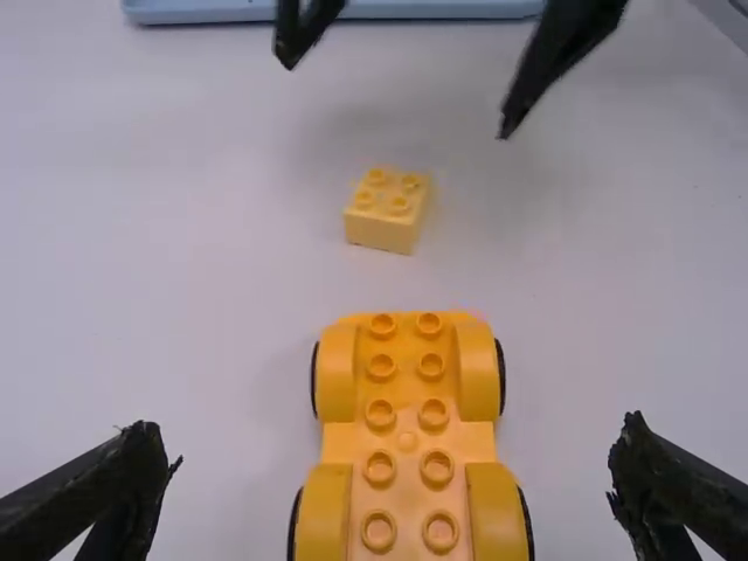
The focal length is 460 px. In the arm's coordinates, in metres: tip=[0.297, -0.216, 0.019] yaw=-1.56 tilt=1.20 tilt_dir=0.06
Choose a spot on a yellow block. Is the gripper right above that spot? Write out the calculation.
Yellow block: at (382, 216)
Going straight down, the gripper lands at: (401, 503)
Error right in the image ≈ -0.005 m
Error up in the image ≈ 0.117 m
Image right, in the arm's axes = (cos(yaw), sin(yaw)) = (cos(-1.56), sin(-1.56)) = (0.011, -1.000)
Image up, in the arm's axes = (-sin(yaw), cos(yaw)) = (1.000, 0.011)
Move = error right * image right + error up * image up = -0.005 * (0.011, -1.000) + 0.117 * (1.000, 0.011) = (0.117, 0.006) m
Goal = tip + move = (0.297, -0.216) + (0.117, 0.006) = (0.414, -0.210) m
Distance to move = sqrt(0.117^2 + 0.006^2) = 0.117 m
Lined up (within 0.02 m)? 0.117 >= 0.02, so no
